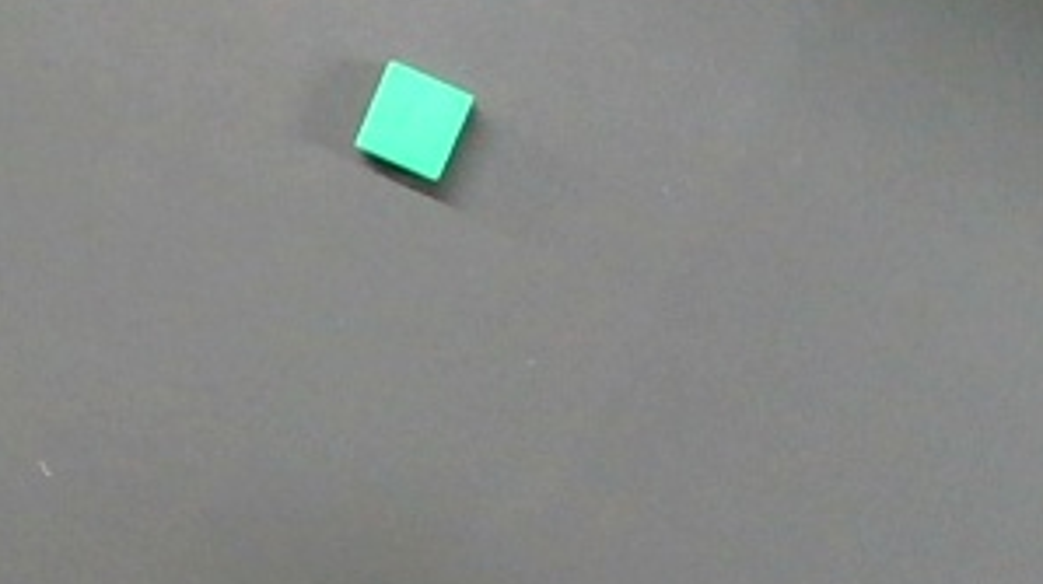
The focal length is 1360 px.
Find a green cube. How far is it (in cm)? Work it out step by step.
Pixel: (418, 120)
Edge pixels: (368, 103), (458, 142)
Size in pixels = sqrt((458 - 368)^2 + (142 - 103)^2) = 98 px
Real size ≈ 3.9 cm
Depth = focal length * real size / size in pixels = 1360 * 3.9 / 98 = 54.1 cm
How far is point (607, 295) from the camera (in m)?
0.562
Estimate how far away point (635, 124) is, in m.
0.549
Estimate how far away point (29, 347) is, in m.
0.575
